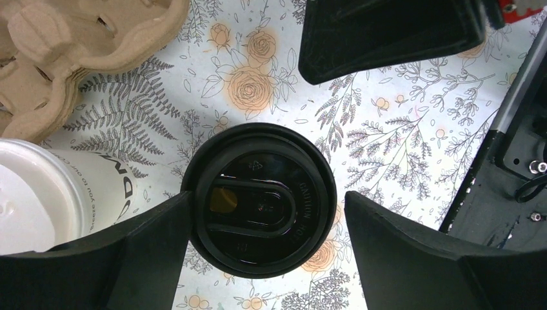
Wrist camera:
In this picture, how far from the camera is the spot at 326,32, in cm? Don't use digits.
eleven centimetres
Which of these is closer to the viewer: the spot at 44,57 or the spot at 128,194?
the spot at 44,57
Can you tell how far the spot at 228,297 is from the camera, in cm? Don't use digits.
twenty-eight centimetres
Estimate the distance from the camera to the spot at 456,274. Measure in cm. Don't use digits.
six centimetres
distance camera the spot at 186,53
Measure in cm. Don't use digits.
twenty-five centimetres
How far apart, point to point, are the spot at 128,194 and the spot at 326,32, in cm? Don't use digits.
twenty-one centimetres
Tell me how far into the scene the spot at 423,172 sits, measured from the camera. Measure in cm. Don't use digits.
twenty-eight centimetres
